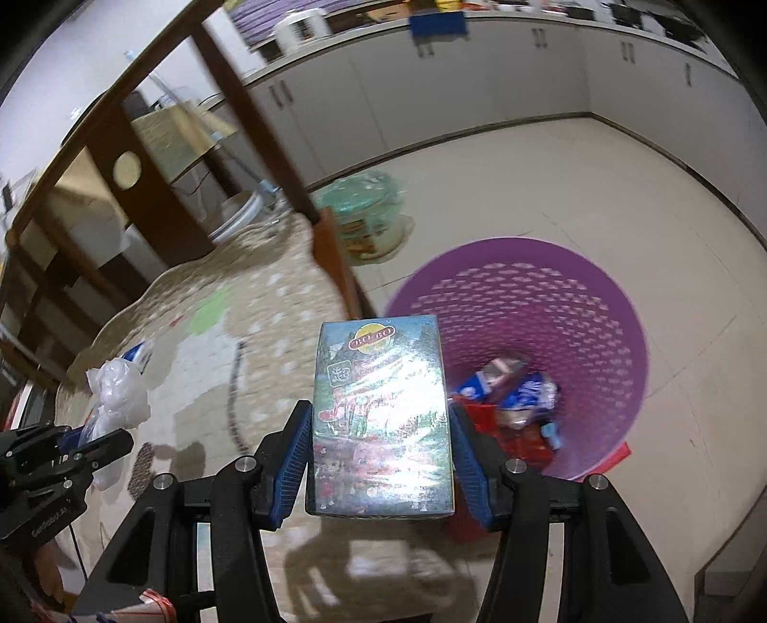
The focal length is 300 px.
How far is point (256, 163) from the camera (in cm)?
127.8
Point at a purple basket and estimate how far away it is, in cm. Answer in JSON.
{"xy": [496, 295], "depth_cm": 29.1}
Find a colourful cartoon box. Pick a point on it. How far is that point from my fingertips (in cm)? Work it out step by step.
Where the fingertips would meet: at (380, 412), depth ≈ 12.9 cm
Colourful cartoon box: at (382, 459), depth ≈ 9.7 cm
Ahead = object depth − fingertip depth = 9.7 − 12.9 = -3.2 cm
Right of the fingertips ≈ 0.0 cm
Down from the fingertips ≈ 0.9 cm
Distance = √(ahead² + right² + down²) = √((-3.2)² + 0.0² + 0.9²) = 3.3 cm
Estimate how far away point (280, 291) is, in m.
0.280
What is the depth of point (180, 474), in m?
0.194
